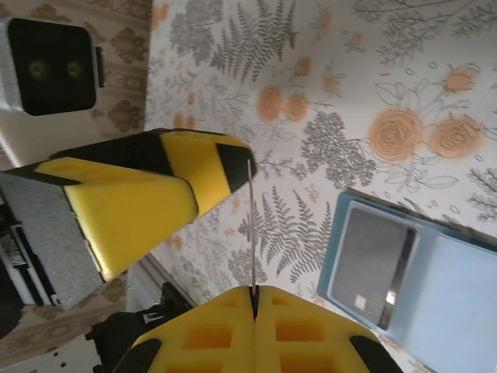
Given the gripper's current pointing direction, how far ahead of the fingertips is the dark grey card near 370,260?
Around 12.6 cm.
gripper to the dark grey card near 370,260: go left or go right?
Right.
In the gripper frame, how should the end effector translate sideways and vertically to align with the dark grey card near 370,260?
Right: 9.7 cm / down: 8.6 cm.
